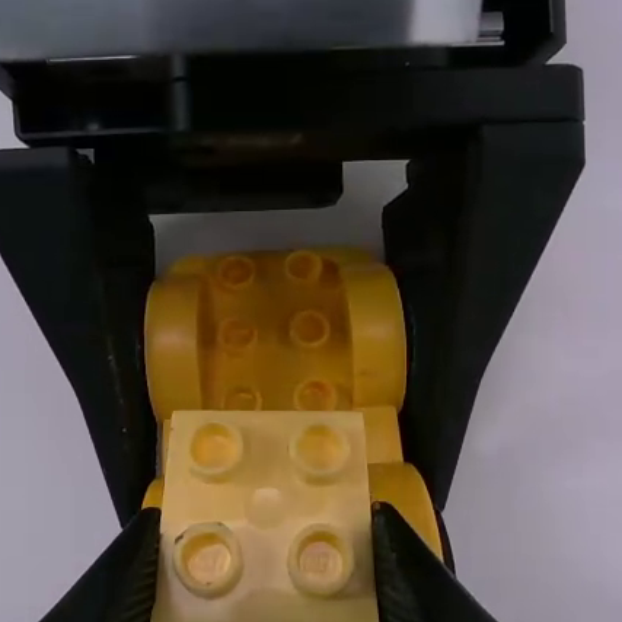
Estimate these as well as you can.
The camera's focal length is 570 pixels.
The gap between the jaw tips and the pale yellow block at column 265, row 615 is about sixteen millimetres.
